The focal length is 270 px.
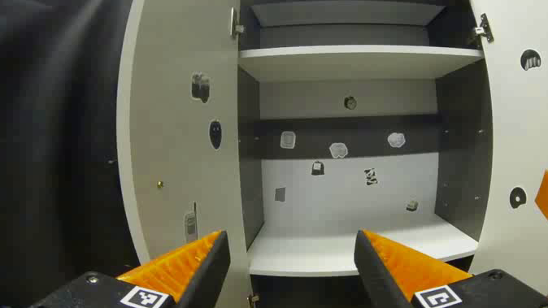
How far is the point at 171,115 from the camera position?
0.231 m

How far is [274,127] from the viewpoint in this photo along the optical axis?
66.0 cm

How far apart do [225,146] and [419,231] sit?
1.595 feet

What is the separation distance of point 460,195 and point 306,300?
442mm

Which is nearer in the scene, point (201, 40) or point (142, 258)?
point (142, 258)

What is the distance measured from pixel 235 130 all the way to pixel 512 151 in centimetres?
46.3

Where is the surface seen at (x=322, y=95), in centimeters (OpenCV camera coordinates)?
(12.3, -16.8, 63.6)

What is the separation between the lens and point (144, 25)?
170mm

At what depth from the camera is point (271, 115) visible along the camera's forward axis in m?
0.656

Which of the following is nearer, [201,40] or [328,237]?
[201,40]

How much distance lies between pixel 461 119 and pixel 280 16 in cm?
50.8

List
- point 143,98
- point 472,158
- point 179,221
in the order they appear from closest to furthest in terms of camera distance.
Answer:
point 143,98 < point 179,221 < point 472,158

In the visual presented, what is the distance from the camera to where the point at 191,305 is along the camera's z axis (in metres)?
0.085

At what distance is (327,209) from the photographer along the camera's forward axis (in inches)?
26.68

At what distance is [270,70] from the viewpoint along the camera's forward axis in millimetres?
498

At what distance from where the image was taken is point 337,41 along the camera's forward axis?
60.0cm

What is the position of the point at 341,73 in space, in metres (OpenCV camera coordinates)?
(0.147, -0.196, 0.522)

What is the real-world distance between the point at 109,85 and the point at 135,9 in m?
0.624

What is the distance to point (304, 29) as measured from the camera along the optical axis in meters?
0.602

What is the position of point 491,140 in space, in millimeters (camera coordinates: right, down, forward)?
(389, -11, 347)

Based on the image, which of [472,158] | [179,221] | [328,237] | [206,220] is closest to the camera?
[179,221]

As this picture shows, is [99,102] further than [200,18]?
Yes

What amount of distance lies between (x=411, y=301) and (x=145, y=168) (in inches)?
7.90
